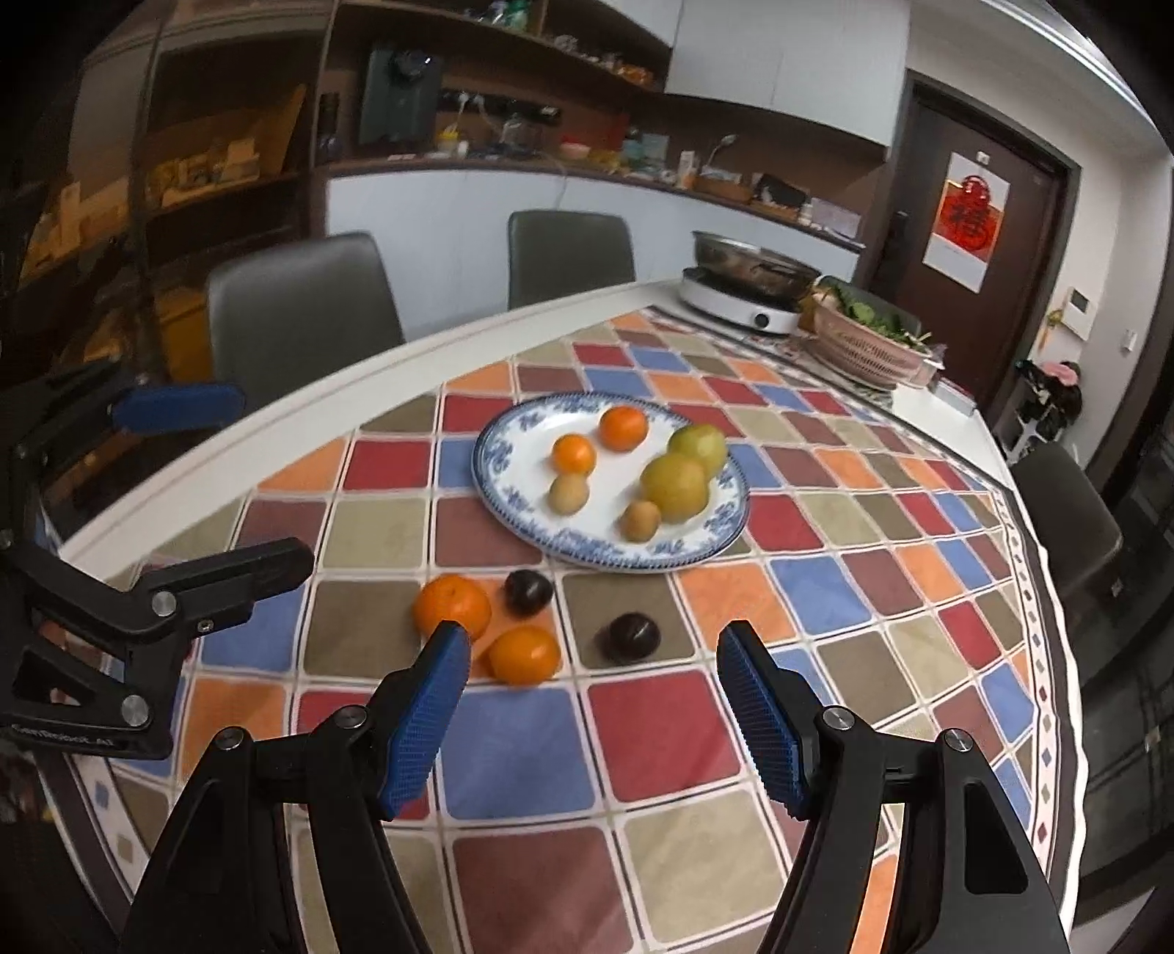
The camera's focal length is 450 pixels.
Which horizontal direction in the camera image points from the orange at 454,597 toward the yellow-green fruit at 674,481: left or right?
right
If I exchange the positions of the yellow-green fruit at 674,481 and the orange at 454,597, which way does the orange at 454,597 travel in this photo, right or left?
right
